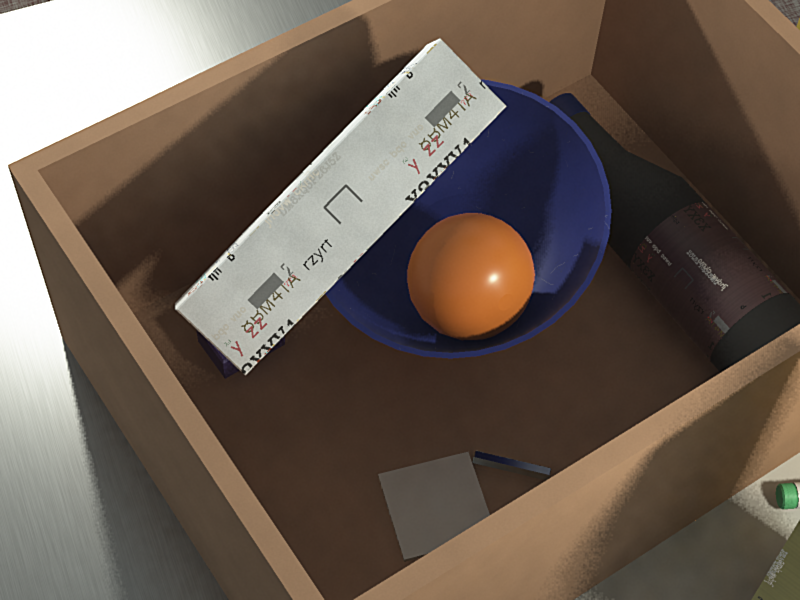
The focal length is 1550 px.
### What depth would a depth sensor at the camera report for the tile at [432, 503]? Round it.
34 in

### From this vantage point, how far off is the bottle at [687, 253]? Round it.
35 in

### Range to the box at [339, 206]? Round it.
31 in

### If I drew a straight line from the spot at [476, 593] to the bottle at [687, 253], how long would it be? Round it.
11 in

### Which has the larger distance to the camera, the spot at [789, 7] or the spot at [721, 68]?
the spot at [789, 7]

